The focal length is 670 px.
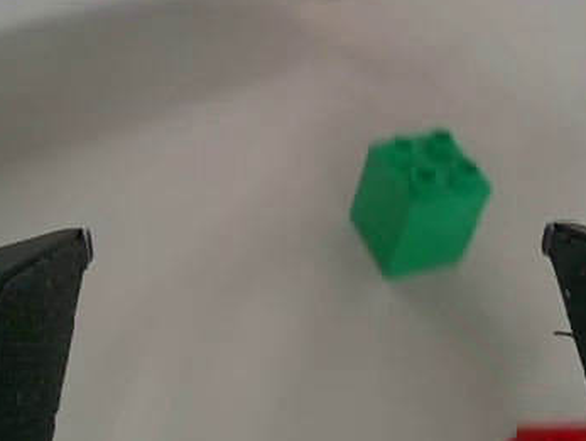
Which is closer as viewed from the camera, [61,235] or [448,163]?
[61,235]

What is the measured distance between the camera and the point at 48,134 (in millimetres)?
275

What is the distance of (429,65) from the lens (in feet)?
1.127

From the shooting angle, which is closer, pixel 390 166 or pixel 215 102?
pixel 390 166

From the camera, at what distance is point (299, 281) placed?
0.234m

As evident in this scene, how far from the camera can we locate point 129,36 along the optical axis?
33.0 cm

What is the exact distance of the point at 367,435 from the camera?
19.6 centimetres

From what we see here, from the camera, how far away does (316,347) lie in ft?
0.709

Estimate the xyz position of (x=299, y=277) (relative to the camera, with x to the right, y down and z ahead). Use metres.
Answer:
(0.002, 0.020, 0.235)

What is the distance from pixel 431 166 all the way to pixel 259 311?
75 mm

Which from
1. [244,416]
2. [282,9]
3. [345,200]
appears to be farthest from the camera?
[282,9]

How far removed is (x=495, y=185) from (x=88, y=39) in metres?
0.206

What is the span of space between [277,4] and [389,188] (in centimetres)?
17.8

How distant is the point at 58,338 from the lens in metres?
0.090

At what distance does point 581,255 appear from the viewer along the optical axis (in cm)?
9.7

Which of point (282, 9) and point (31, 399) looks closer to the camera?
point (31, 399)

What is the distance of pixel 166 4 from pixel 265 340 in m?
0.215

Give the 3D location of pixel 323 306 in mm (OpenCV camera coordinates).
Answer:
(10, 29, 228)

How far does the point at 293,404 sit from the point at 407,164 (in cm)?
8.7

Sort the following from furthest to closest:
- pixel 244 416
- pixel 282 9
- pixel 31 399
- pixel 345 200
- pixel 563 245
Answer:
pixel 282 9, pixel 345 200, pixel 244 416, pixel 563 245, pixel 31 399

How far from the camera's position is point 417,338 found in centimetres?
22.3

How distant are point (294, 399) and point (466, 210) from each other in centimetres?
8.6

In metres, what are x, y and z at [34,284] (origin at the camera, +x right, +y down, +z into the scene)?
(-0.032, 0.008, 0.082)
